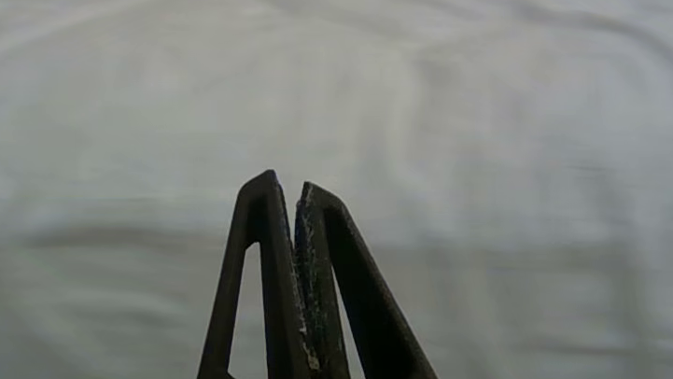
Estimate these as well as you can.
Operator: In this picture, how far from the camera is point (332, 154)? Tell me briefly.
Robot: 302 mm.
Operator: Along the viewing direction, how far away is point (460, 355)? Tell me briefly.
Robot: Point (460, 355) sits about 315 mm away.
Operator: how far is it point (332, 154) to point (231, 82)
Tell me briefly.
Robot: Just about 70 mm.
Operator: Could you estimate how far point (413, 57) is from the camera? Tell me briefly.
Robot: Roughly 351 mm from the viewpoint.
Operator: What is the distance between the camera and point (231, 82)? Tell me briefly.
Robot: I'd say 321 mm.
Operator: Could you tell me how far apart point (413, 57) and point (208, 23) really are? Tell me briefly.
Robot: Approximately 120 mm.
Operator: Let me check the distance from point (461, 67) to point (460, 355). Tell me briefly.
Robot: Somewhere around 152 mm.
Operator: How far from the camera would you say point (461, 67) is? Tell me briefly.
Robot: Approximately 341 mm.
